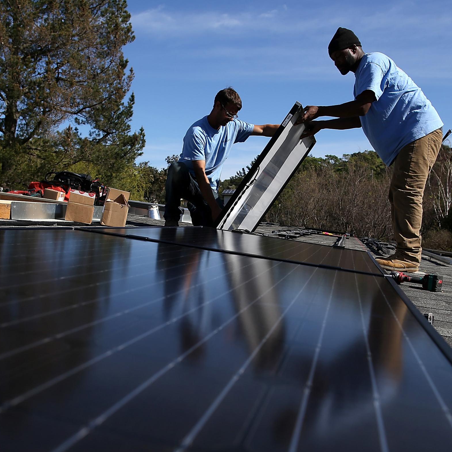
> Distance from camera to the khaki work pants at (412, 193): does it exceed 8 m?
No.
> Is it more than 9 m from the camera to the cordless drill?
No.
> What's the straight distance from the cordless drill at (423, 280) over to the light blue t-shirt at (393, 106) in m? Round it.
1.3 m.
